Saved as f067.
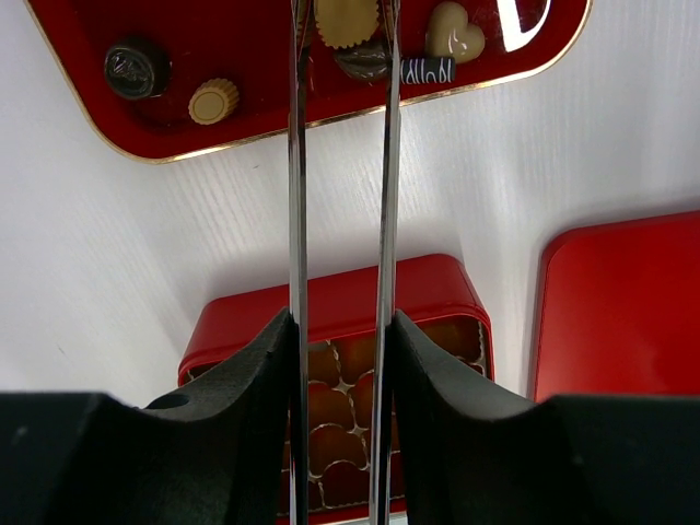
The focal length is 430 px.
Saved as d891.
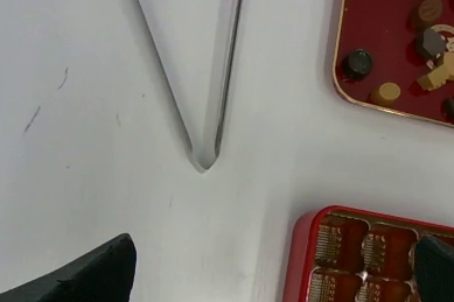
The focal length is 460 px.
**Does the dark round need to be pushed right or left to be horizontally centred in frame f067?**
Right.

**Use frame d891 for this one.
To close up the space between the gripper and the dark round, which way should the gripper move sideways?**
Right.

